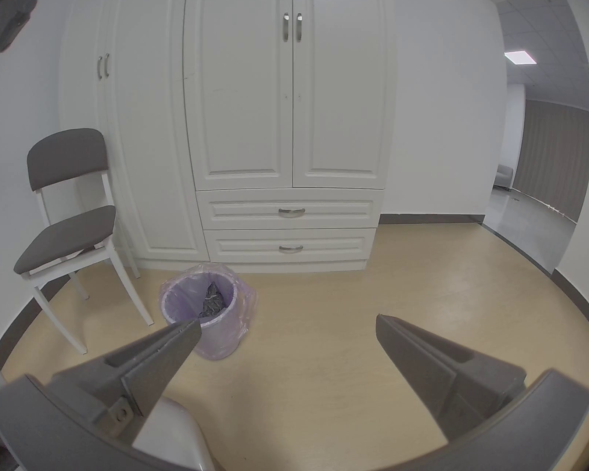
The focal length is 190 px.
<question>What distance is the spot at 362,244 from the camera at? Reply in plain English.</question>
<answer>It's about 89.1 cm away.</answer>
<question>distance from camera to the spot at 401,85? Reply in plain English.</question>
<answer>It's 95.3 cm away.</answer>
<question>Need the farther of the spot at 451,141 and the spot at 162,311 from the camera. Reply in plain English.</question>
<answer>That would be the spot at 451,141.</answer>
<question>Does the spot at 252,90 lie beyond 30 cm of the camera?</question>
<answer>Yes.</answer>
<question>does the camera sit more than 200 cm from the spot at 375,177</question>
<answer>No.</answer>
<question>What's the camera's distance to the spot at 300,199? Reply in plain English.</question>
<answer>Close to 76.1 cm.</answer>
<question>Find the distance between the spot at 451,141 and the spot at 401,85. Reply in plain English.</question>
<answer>It comes to 61.8 cm.</answer>
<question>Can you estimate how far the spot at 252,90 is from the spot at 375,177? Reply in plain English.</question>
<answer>Straight line: 57.8 cm.</answer>
